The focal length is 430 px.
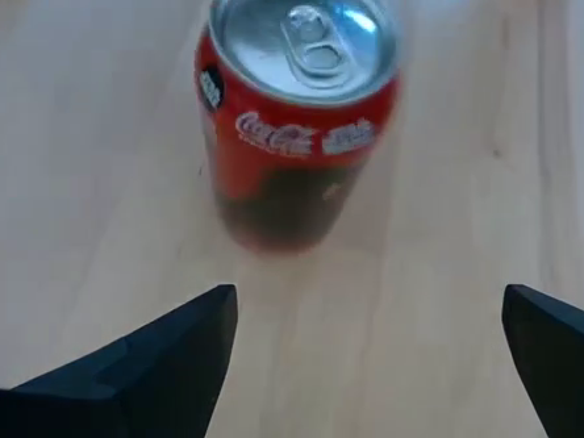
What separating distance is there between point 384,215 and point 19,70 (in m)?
0.219

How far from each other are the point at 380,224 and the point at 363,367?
0.255 feet

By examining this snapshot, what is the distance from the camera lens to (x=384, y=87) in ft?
0.451

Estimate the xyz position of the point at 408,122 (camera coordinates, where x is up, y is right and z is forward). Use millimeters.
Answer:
(60, 73, 263)

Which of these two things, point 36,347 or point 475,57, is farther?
point 475,57

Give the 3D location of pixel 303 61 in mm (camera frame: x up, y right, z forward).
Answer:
(49, 4, 135)

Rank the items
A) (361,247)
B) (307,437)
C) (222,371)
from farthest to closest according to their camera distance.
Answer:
(361,247) → (307,437) → (222,371)

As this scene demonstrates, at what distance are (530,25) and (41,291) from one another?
36.0cm

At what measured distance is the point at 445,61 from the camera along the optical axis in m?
0.284

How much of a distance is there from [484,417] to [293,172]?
0.158 metres

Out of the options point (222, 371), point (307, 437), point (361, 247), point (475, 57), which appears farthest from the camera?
point (475, 57)

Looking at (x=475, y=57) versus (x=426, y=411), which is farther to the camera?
(x=475, y=57)

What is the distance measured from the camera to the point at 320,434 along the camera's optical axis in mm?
195

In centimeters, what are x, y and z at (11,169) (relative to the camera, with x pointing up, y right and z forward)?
(2.5, -14.2, 22.8)

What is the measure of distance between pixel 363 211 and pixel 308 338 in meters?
0.077

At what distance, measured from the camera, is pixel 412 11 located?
29.8cm

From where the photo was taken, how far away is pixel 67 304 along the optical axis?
0.206 m

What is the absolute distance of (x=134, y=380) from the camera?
6.3 centimetres

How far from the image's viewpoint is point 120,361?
6.7 cm

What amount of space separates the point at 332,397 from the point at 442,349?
0.207 ft

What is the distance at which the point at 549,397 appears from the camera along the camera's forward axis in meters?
0.081

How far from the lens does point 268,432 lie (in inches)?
7.63

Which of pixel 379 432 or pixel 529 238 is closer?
pixel 379 432
